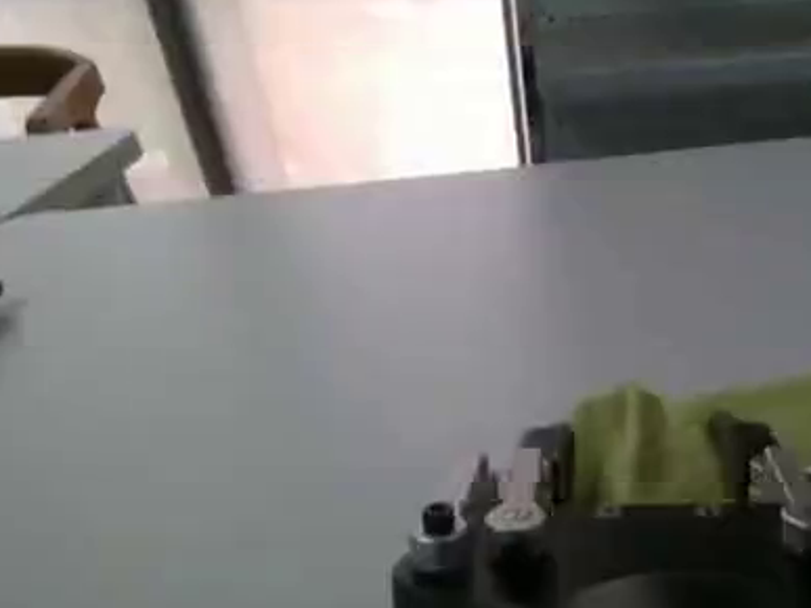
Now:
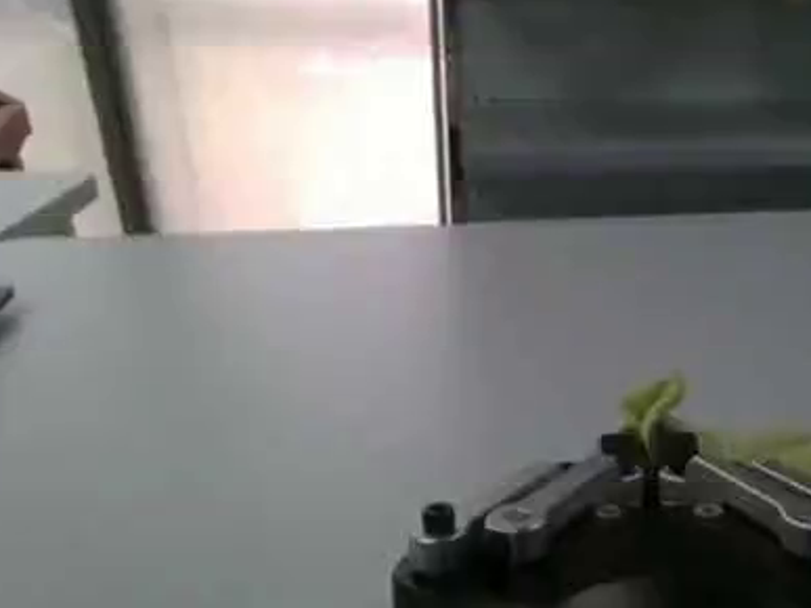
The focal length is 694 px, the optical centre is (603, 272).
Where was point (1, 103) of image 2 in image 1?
[71, 64]
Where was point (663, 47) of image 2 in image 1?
out of view
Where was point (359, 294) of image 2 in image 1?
[413, 266]
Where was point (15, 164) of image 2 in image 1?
[91, 124]
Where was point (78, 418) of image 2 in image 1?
[42, 465]
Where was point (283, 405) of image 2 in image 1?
[305, 440]
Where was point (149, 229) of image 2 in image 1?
[233, 182]
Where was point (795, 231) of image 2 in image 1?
out of view
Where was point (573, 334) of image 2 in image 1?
[694, 313]
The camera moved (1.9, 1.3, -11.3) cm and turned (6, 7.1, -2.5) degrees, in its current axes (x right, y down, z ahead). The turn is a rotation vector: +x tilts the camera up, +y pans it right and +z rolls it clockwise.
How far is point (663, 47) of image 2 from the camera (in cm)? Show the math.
In image 1: out of view, so can't triangulate
Depth by eye ≈ 148.1 cm
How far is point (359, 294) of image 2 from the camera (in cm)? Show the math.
In image 1: (413, 266)
Lens distortion: small
Without the rotation = (413, 266) rotated by (-6, -7.1, 2.5) degrees = (315, 330)
Disparity in x = 315 - 359 = -44 px
Pixels from centre = 315 - 603 = -288 px
Depth = (focal length · move right - pixels from centre · move ahead) / disparity = (694 · 1.9 - (-288) · (-11.3)) / (-44) = (1318.6 - 3254.4) / (-44) = -1935.8 / (-44) = 44.0 cm
